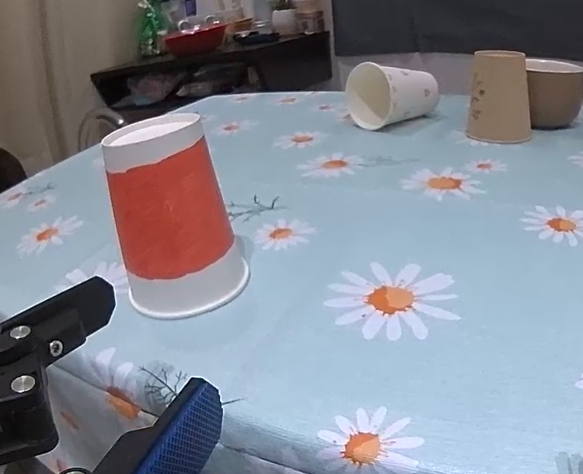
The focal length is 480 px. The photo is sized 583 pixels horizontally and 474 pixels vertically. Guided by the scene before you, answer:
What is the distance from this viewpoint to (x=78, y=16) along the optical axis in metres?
1.234

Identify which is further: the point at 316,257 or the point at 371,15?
the point at 371,15

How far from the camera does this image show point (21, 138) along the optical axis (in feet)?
3.857

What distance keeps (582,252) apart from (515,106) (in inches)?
8.89

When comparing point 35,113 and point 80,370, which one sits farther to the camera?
point 35,113

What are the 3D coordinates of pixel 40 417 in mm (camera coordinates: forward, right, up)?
(101, -65, -43)

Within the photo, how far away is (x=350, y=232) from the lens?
0.298 meters

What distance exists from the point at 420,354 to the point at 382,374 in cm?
2.0

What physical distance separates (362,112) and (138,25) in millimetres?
1233

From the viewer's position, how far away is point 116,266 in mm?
302

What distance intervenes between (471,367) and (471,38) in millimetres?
1081

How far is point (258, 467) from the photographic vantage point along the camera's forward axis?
0.589 ft

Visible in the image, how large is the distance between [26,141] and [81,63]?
11.28 inches

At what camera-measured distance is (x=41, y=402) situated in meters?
0.102

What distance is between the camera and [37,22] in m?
1.124

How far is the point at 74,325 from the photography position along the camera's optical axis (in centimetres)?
14.3

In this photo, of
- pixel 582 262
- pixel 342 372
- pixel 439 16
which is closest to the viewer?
pixel 342 372

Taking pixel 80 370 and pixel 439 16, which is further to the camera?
pixel 439 16

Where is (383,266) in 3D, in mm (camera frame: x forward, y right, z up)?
(256, 50, -16)

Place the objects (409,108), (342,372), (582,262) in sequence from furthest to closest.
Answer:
(409,108) > (582,262) > (342,372)

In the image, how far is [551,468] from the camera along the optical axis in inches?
4.96

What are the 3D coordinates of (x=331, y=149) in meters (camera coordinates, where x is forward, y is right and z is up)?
(0.459, 0.037, 0.085)

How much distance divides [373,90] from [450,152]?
13.1cm
